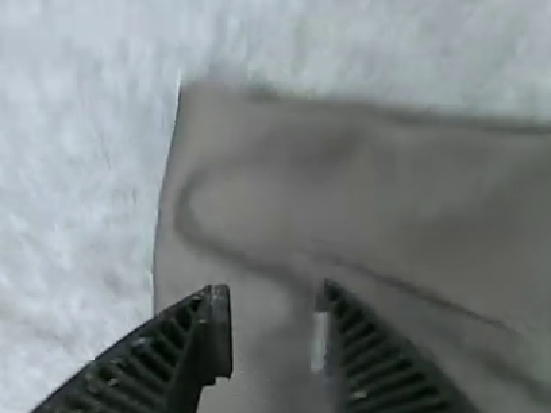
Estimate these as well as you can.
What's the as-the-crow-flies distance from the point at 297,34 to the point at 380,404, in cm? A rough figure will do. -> About 14 cm.
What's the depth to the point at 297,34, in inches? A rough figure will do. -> About 8 in.
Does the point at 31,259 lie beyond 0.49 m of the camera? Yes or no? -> No.
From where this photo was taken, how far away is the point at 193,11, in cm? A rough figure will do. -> About 20 cm.
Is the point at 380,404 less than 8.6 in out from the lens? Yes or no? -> Yes.
